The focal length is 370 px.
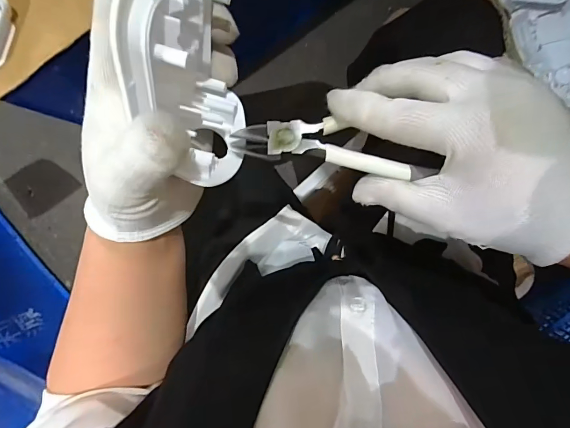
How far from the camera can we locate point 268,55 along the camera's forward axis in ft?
2.644

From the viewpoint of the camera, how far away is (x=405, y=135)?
0.181 metres

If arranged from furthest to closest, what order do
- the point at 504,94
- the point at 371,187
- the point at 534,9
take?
the point at 534,9, the point at 371,187, the point at 504,94

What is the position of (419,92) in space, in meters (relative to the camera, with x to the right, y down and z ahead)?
(0.072, -0.065, 0.191)

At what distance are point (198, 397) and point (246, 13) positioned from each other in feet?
2.306

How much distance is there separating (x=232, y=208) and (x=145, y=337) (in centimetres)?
18.0

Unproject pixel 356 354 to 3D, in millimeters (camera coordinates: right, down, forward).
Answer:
(47, 91, 238)

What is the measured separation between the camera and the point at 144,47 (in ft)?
0.447

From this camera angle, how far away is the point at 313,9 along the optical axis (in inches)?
30.33

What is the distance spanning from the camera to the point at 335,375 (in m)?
0.234

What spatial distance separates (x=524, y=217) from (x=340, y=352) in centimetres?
14.1

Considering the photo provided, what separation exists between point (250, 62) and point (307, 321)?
68.4cm

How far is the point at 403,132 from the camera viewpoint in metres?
0.182

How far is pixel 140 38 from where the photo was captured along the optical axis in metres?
0.135

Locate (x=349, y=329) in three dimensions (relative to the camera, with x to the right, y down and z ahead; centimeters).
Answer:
(4.3, 7.7, 24.5)

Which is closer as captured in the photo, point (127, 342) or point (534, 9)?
point (127, 342)

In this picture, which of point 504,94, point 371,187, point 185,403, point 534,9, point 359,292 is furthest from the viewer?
point 534,9

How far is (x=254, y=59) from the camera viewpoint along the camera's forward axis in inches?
31.62

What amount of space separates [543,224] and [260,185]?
33.9 cm

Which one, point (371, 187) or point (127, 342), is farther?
point (127, 342)

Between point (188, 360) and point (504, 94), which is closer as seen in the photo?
point (504, 94)

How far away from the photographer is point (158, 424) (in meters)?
0.232

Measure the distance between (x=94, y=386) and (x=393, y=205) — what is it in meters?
0.261
